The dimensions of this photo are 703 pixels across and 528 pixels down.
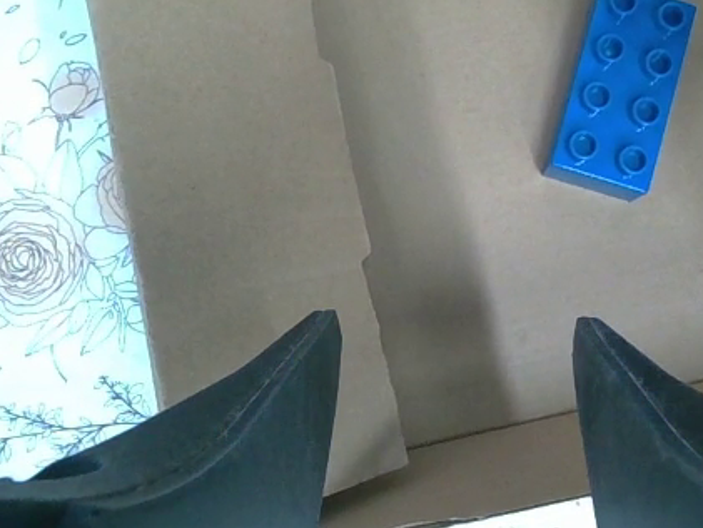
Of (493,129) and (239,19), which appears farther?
(493,129)

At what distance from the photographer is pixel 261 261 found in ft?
0.593

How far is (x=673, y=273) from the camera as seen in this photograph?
22.7cm

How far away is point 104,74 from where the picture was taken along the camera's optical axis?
169 millimetres

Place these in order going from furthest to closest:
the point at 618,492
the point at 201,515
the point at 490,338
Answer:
the point at 490,338 > the point at 618,492 > the point at 201,515

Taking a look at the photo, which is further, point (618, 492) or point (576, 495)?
point (576, 495)

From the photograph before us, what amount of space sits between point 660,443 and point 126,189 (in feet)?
0.421

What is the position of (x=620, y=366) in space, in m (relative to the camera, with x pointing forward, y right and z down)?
(0.108, 0.042, 0.016)

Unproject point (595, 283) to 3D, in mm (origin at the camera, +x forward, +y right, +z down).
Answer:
(230, 81, 7)

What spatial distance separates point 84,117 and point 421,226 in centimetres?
11.7

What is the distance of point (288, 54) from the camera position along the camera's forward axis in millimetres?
188

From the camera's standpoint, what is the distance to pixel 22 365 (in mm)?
249

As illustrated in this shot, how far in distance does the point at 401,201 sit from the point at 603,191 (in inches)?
2.64

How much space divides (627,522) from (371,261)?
14.8cm

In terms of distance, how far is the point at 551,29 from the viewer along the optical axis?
0.776 ft

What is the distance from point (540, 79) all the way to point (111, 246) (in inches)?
6.00

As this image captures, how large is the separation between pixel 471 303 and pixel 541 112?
69 millimetres

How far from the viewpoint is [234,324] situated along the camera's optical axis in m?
0.176

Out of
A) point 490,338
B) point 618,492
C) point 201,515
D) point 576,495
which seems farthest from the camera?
point 490,338

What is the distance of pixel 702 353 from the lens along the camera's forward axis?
0.226 metres

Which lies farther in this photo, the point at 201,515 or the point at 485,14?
the point at 485,14

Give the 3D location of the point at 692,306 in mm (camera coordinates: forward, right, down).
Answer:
(226, 114, 15)

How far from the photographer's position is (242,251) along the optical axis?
0.179 metres
